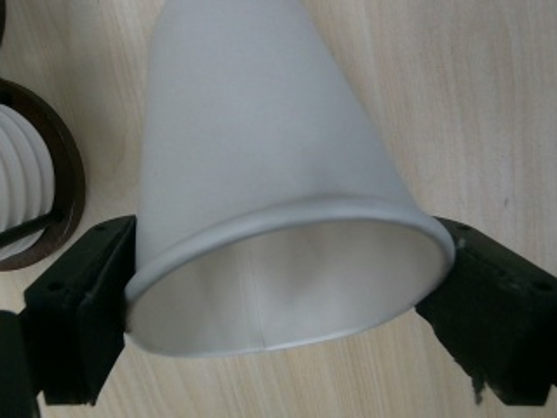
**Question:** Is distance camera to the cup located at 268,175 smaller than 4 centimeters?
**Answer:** No.

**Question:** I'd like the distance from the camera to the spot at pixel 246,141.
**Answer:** The depth is 6.1 centimeters.

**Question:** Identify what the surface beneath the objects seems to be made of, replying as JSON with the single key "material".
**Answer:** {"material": "wood"}

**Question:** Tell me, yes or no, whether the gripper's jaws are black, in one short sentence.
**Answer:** Yes, the gripper's jaws are black.

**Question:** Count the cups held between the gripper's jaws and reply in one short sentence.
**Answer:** There is one cup held between the jaws.

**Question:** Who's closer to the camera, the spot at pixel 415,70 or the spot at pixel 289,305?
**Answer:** The spot at pixel 289,305 is closest.

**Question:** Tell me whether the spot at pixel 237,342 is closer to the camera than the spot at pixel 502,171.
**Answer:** Yes.

